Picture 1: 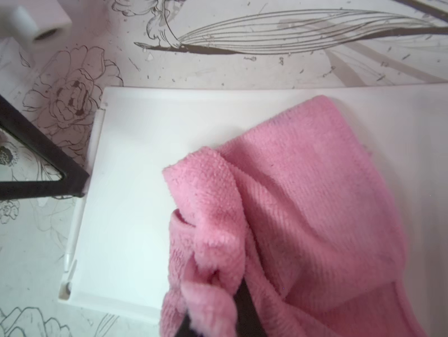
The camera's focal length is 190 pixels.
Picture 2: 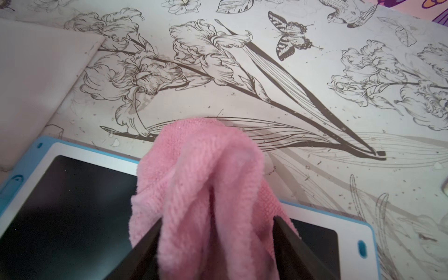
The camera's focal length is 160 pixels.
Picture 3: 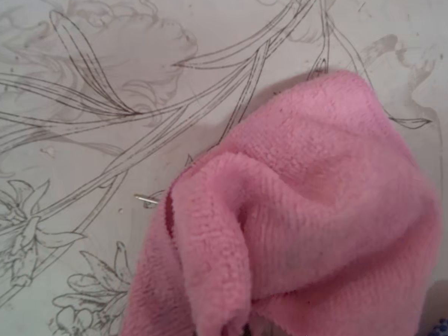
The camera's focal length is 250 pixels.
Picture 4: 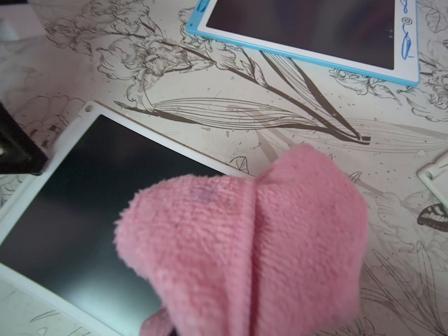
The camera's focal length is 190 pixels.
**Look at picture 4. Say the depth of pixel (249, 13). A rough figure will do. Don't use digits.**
ten inches

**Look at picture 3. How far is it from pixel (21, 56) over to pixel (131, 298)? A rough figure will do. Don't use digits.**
five inches

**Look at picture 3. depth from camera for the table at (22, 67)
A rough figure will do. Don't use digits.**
five inches

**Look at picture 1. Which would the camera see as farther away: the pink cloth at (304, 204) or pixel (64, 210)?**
pixel (64, 210)

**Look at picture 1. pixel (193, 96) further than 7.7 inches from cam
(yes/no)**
no

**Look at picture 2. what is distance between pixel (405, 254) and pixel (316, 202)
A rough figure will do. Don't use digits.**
three inches

